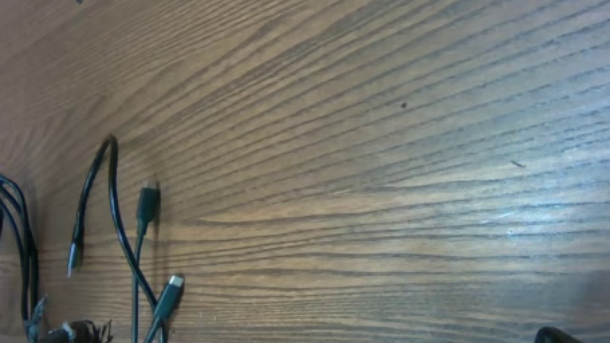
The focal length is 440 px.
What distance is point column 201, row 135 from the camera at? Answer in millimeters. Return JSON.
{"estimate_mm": 311}

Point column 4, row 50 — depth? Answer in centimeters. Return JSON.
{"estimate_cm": 49.4}

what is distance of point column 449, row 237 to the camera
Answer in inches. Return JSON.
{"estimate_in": 8.3}

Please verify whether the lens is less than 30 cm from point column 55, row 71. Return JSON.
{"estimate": false}

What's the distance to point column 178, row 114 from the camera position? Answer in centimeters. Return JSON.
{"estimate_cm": 32.7}

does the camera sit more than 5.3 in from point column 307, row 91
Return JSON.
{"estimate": true}

